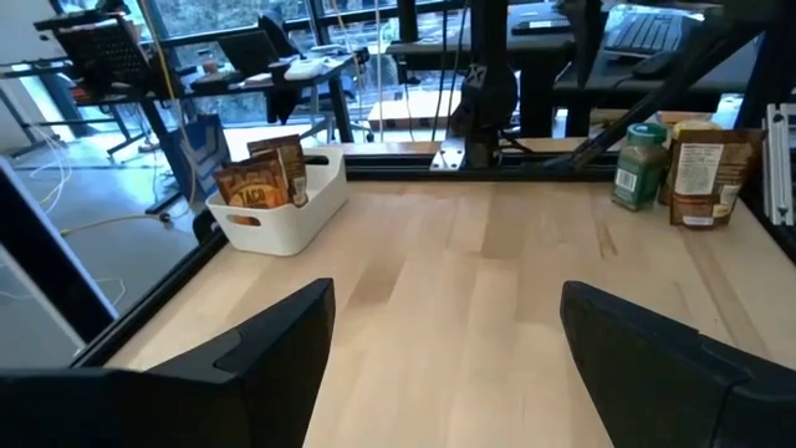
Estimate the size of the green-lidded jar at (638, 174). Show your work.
Real size ≈ 11.0 cm
Edges: (630, 208), (651, 123)
Apparent size = √((651 - 630)² + (208 - 123)²) = 88 px
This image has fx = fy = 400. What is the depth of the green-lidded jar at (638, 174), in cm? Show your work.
Distance = focal length · real size / apparent size = 400 · 11.0 / 88 = 50.0 cm
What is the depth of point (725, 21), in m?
0.308
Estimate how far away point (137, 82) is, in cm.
208.9
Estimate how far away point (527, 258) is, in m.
0.492
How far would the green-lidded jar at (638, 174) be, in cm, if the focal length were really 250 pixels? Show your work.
Distance = focal length · real size / apparent size = 250 · 11.0 / 88 = 31.2 cm
